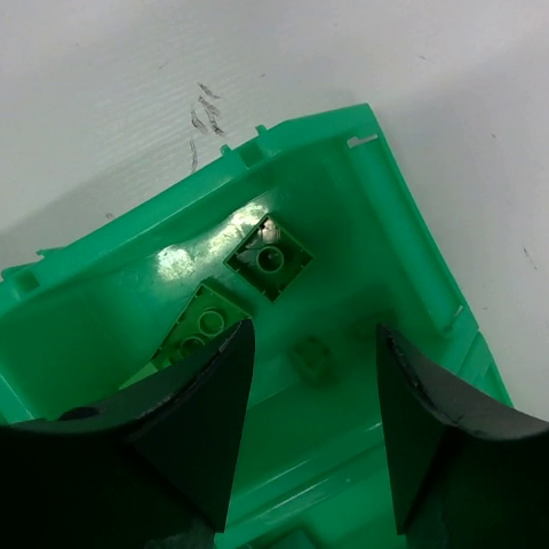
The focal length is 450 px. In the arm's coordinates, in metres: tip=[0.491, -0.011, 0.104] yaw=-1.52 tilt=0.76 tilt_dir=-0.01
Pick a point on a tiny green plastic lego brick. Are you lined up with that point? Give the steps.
Tiny green plastic lego brick: at (270, 257)
Where the gripper would land, going straight down: (310, 290)
Error right in the picture ~ -0.020 m
Error up in the picture ~ 0.018 m
Picture right, in the arm's axes = (cos(yaw), sin(yaw)) = (cos(-1.52), sin(-1.52)) = (0.051, -0.999)
Picture up, in the arm's axes = (-sin(yaw), cos(yaw)) = (0.999, 0.051)
Move = error right * picture right + error up * picture up = -0.020 * (0.051, -0.999) + 0.018 * (0.999, 0.051) = (0.017, 0.021) m
New position = tip + move = (0.491, -0.011) + (0.017, 0.021) = (0.508, 0.010) m
Length of the move = sqrt(0.017**2 + 0.021**2) = 0.027 m
Lined up (within 0.02 m)? 0.027 >= 0.02, so no
